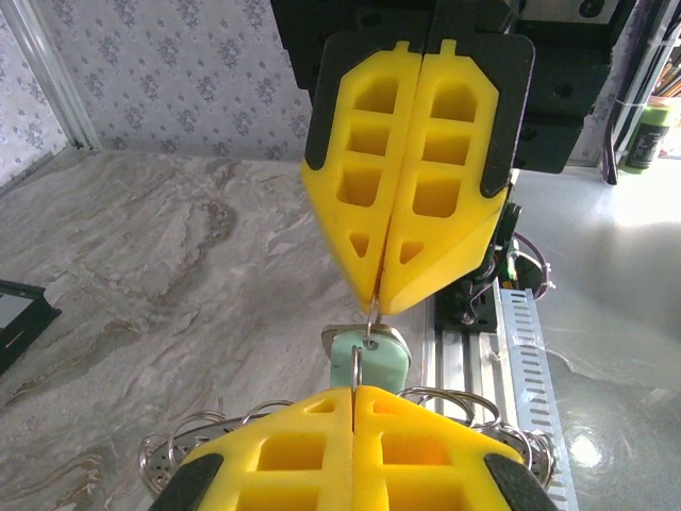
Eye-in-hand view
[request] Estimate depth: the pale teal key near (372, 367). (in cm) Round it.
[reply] roughly 11 cm
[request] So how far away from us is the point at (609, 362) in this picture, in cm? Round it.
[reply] roughly 44 cm
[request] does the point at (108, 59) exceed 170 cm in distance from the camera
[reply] nope
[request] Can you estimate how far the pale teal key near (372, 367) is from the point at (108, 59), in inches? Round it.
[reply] roughly 35 in
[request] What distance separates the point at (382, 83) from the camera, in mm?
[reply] roughly 104 mm
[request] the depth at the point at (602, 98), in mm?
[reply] roughly 662 mm
